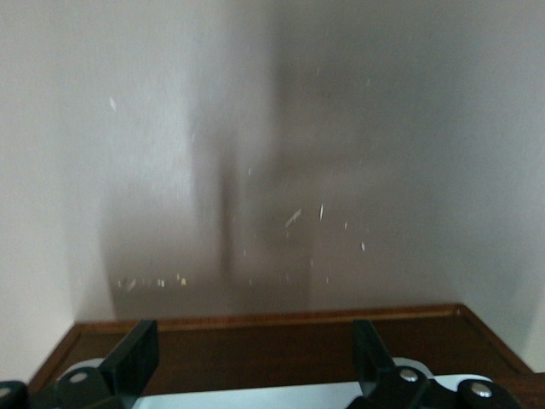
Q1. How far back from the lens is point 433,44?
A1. 224 millimeters.

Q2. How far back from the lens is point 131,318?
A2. 276 millimeters.

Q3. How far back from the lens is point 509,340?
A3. 319 millimeters.

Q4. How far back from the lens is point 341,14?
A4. 214 millimeters.

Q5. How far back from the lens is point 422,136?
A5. 245 millimeters.

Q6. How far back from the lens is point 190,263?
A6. 264 millimeters.

